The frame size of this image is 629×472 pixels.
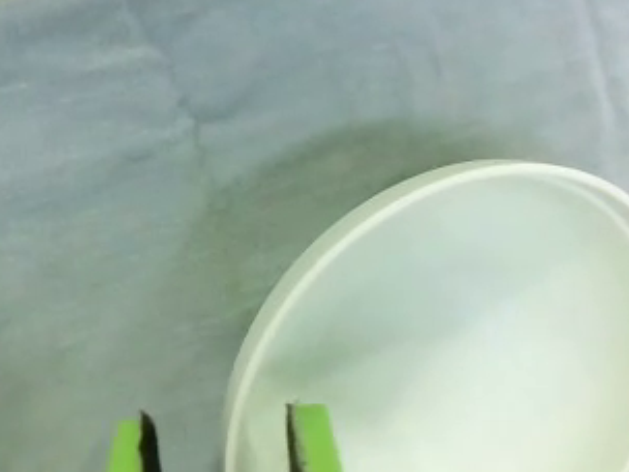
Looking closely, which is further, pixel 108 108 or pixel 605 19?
pixel 605 19

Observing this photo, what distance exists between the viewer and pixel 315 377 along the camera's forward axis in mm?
162

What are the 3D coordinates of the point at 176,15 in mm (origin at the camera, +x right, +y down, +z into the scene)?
(-30, -49, 160)

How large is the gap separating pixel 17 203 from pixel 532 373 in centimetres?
12.8

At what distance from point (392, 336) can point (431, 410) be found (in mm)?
23

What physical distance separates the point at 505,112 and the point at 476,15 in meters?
0.03

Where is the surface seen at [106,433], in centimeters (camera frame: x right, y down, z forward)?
(-5.0, 4.9, 17.5)

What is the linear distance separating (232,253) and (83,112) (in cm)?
4.9

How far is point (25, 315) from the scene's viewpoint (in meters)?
0.16

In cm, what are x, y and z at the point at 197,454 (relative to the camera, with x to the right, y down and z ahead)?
(-2.8, 5.6, 18.6)

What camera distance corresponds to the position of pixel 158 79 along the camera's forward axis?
0.16m

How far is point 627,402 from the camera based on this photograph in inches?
7.11

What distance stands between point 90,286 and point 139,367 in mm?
24

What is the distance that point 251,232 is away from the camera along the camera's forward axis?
180 mm

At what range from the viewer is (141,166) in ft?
0.54

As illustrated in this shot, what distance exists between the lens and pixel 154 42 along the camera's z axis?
0.523 feet

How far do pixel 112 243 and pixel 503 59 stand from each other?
114 millimetres

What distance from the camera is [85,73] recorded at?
15.4 cm

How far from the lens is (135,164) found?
0.16 m
